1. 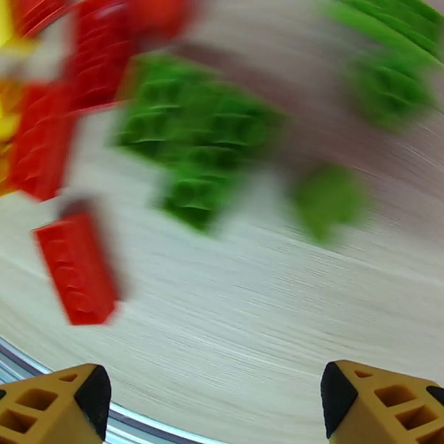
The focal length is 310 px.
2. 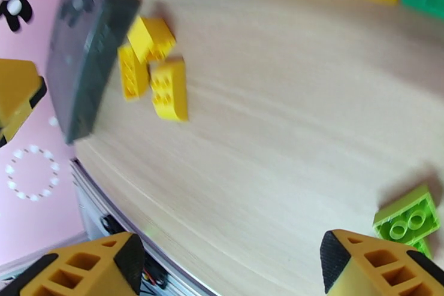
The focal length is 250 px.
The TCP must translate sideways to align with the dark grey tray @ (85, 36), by one hundred eighty-four millimetres left.
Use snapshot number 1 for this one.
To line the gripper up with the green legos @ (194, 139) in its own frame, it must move sixty-one millimetres up.
